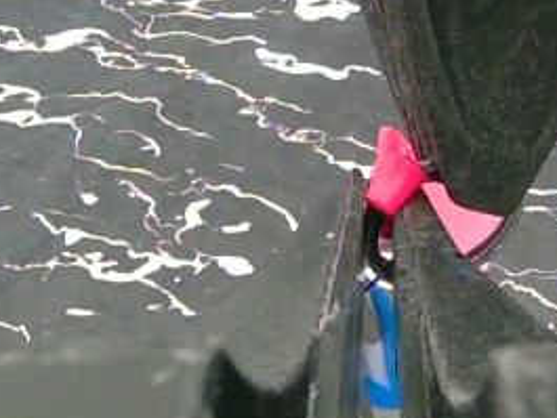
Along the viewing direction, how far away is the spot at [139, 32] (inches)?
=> 17.8in.
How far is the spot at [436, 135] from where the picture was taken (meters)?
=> 0.120m.
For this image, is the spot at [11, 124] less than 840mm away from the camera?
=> Yep.
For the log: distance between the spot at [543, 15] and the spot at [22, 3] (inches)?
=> 16.5in.
